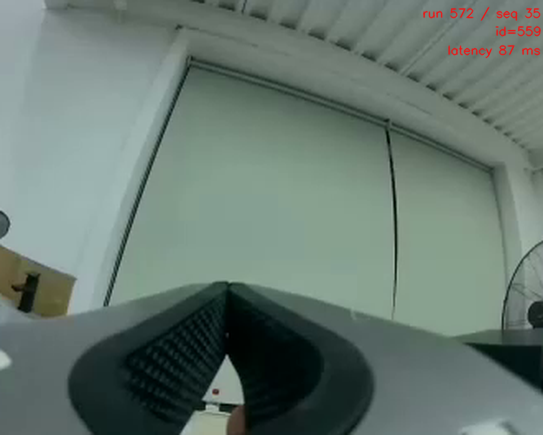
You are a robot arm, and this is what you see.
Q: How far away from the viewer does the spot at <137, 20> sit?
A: The camera sees the spot at <137, 20> at a depth of 4.0 feet.
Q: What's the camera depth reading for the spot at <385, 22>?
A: Measured from the camera, the spot at <385, 22> is 4.5 feet away.
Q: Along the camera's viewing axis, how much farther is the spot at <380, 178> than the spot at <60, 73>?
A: Relative to the spot at <60, 73>, the spot at <380, 178> is further back by 2.8 feet.
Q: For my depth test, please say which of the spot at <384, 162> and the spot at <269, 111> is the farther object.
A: Comparing the spot at <269, 111> and the spot at <384, 162>, the more distant object is the spot at <384, 162>.
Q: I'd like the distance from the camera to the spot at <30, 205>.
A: The spot at <30, 205> has a depth from the camera of 2.9 feet.
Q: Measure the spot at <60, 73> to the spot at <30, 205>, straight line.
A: Measured in 3D, the distance from the spot at <60, 73> to the spot at <30, 205> is 2.8 feet.
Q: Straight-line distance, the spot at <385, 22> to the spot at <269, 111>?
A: distance from the spot at <385, 22> to the spot at <269, 111> is roughly 3.5 feet
